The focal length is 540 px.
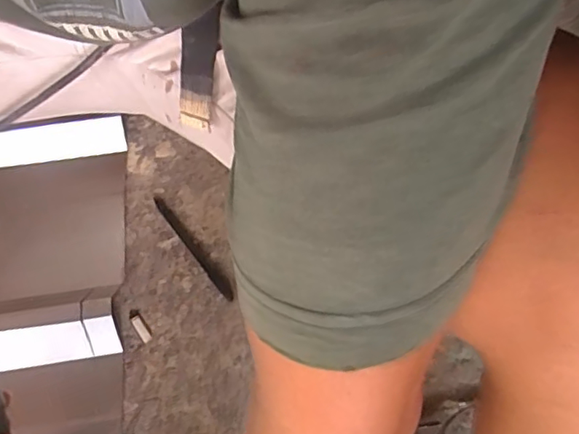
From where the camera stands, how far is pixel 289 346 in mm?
190

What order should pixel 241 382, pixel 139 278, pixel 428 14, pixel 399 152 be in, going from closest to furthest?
pixel 428 14 < pixel 399 152 < pixel 241 382 < pixel 139 278

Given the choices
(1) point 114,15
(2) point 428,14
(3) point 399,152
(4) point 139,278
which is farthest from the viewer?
(4) point 139,278

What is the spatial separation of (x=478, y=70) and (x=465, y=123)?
0.57 inches

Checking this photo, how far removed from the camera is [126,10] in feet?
0.822

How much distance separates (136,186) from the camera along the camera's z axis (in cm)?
65.6

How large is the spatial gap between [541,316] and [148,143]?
57.5 centimetres

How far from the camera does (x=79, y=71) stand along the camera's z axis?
415mm

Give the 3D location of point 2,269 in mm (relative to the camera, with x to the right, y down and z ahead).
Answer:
(-408, 74, 795)

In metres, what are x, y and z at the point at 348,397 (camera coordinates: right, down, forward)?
(0.021, 0.063, 0.188)

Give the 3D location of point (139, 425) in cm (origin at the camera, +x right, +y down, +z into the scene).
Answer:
(-14.4, 20.1, 53.0)

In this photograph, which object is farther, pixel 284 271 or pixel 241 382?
pixel 241 382

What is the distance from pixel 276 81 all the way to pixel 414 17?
0.045m

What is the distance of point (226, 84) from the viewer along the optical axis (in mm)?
345

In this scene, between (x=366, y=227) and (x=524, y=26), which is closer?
(x=524, y=26)

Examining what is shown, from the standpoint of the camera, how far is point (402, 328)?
179mm

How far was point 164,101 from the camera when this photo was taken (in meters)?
0.404

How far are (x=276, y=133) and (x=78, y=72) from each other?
31.1cm

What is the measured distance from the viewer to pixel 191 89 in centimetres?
35.0

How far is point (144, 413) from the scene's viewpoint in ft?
1.755

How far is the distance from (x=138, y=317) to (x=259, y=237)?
439 millimetres

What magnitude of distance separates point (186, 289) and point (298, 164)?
45.8 centimetres

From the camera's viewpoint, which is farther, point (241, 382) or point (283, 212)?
point (241, 382)
